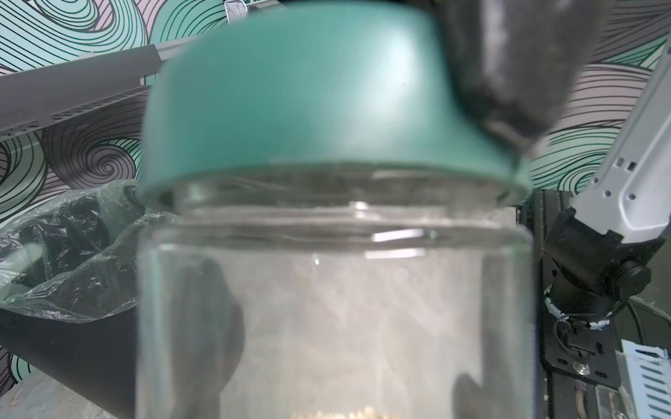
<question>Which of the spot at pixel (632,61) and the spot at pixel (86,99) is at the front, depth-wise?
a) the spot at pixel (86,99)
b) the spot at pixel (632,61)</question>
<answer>a)</answer>
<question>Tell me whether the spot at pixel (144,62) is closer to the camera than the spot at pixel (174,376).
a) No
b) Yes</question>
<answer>a)</answer>
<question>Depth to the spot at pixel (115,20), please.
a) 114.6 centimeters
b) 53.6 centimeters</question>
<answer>b)</answer>
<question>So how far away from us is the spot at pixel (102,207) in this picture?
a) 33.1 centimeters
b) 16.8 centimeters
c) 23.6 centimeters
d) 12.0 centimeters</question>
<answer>a)</answer>
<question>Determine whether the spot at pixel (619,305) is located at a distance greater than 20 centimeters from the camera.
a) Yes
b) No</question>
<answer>a)</answer>
